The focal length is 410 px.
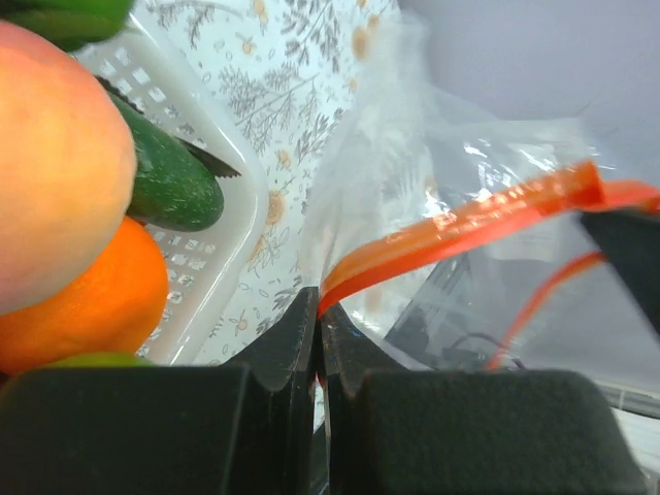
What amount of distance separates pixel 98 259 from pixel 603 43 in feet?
1.88

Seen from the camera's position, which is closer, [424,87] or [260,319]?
[260,319]

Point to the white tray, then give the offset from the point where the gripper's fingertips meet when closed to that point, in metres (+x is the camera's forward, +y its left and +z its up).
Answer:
(239, 219), offset (0.075, 0.044, 0.036)

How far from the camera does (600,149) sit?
1.702 ft

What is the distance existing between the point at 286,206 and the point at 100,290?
9.88 inches

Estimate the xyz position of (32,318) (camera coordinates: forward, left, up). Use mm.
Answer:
(139, 100, -23)

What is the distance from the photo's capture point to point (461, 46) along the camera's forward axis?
544mm

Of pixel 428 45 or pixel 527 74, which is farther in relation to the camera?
pixel 428 45

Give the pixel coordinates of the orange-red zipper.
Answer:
(464,222)

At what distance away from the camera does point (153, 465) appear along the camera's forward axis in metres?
0.03

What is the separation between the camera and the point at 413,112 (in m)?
0.55

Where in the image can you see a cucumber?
[170, 186]

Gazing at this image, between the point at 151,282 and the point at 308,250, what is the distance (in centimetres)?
25.4

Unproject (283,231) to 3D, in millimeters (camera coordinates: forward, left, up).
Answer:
(388, 37, 19)

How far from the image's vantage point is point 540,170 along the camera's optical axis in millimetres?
548

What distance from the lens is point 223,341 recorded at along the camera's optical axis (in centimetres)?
34.1

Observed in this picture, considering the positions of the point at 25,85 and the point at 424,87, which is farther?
the point at 424,87

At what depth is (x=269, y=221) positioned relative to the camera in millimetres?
375

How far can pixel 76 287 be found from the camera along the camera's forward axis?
0.473 feet

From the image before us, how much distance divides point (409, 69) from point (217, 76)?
0.33 m
